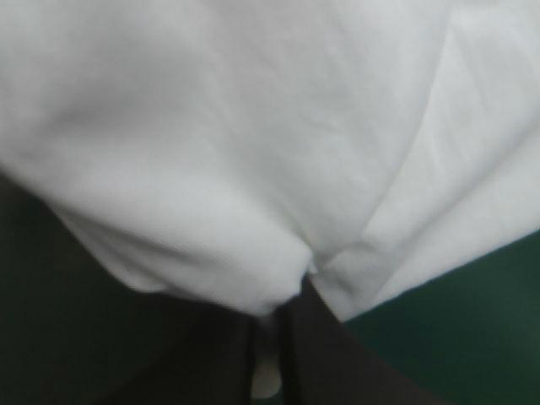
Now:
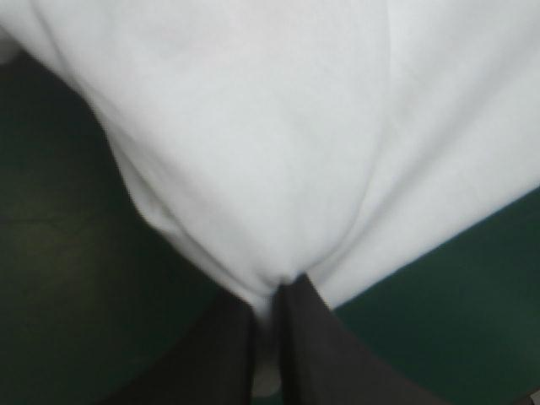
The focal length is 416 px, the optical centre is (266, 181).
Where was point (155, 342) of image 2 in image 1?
out of view
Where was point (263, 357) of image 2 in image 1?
on the gripper
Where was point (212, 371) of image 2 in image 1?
on the gripper
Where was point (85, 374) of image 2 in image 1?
out of view
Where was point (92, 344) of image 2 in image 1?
out of view
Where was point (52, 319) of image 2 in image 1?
out of view
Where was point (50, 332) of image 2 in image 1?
out of view
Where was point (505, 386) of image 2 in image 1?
out of view
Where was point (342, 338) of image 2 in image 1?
on the gripper
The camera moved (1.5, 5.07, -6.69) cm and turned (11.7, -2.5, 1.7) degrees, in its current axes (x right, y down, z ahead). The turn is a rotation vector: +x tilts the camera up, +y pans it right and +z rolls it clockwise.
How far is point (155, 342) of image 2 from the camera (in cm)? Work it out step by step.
Same point in image 1: out of view, so can't triangulate
Depth by eye ≈ 19.7 cm
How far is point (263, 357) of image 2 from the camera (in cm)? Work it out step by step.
Same point in image 1: it moves with the camera, so can't triangulate
Depth by eye ≈ 10.7 cm
